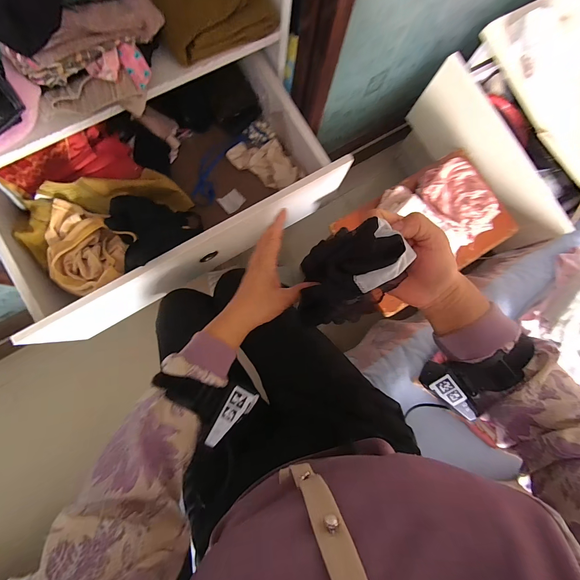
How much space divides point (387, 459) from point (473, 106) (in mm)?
729

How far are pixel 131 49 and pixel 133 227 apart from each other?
26.6 centimetres

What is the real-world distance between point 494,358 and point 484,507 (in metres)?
0.155

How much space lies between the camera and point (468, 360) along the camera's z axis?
0.313m

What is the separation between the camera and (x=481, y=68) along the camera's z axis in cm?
66.4

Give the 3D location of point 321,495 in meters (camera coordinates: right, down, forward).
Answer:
(0.024, 0.158, 0.225)

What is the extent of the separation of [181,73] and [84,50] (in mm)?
135

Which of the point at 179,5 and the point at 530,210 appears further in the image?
the point at 530,210

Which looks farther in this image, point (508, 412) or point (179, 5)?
point (179, 5)

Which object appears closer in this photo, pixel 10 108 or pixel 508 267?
pixel 10 108

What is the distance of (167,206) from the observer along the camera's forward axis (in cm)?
60.9

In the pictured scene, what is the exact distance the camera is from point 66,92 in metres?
0.421

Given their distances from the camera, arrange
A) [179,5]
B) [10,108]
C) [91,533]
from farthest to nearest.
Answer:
[179,5] → [10,108] → [91,533]

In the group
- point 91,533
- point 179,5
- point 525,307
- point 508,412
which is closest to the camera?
point 91,533

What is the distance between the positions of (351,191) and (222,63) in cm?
72.6

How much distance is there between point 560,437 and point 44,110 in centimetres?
75.5

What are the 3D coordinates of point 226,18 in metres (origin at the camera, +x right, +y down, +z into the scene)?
(-0.102, -0.433, 0.464)

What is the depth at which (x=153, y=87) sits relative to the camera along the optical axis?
478 mm

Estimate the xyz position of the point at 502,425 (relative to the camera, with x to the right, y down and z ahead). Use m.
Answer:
(0.222, 0.141, 0.309)

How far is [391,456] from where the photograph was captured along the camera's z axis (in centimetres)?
25.4

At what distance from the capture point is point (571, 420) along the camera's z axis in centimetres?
28.5

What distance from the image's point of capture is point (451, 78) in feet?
2.094

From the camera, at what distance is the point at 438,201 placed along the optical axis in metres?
0.566
